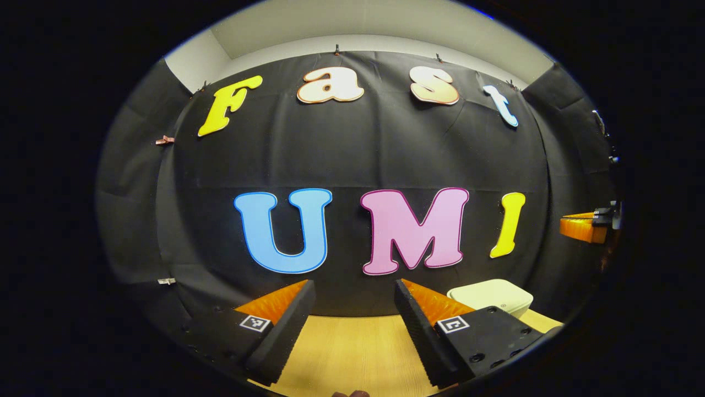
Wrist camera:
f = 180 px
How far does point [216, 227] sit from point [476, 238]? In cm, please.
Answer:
90.8
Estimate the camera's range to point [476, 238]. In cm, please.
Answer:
48.4
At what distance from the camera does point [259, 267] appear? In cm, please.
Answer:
50.0
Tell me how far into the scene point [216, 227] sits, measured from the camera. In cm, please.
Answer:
48.3
